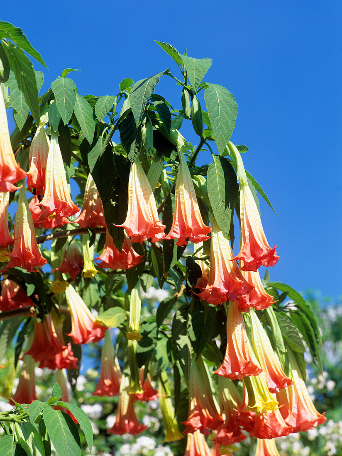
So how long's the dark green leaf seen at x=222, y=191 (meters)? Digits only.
0.149

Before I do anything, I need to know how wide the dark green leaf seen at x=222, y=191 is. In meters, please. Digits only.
0.054

